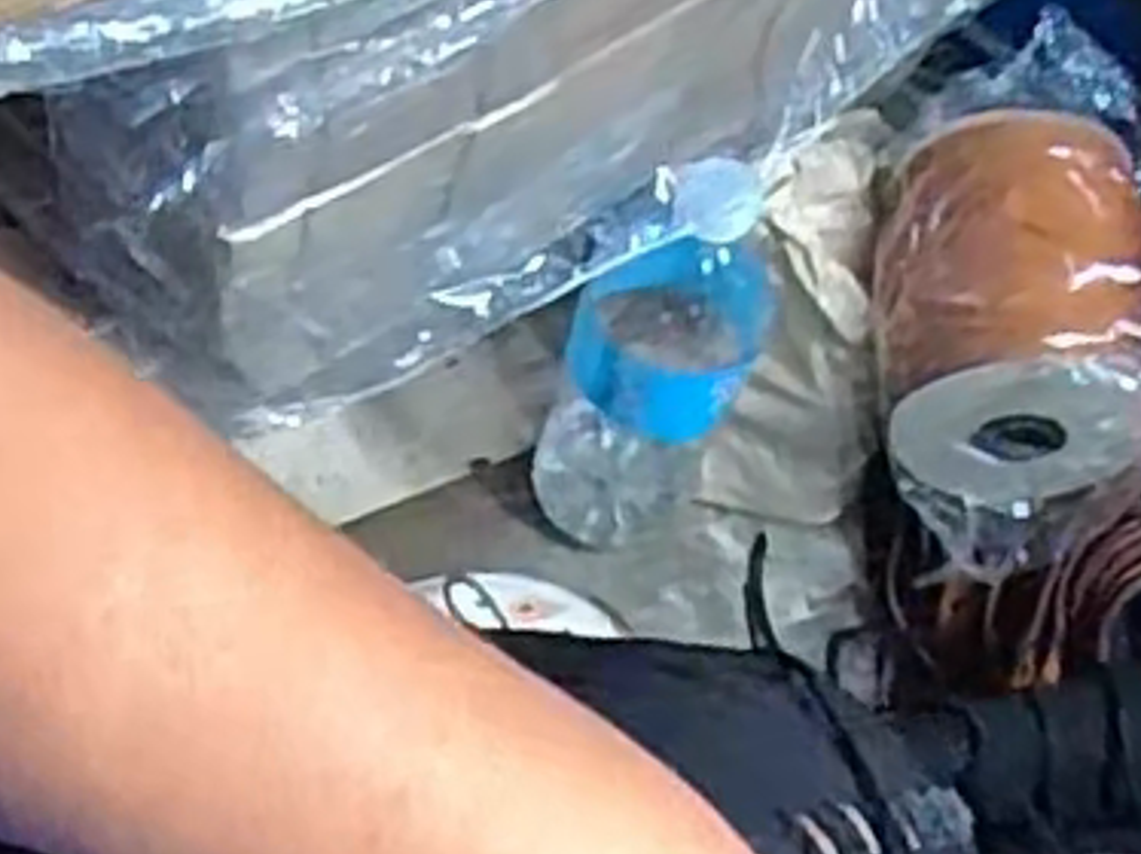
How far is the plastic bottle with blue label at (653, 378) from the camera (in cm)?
74.4
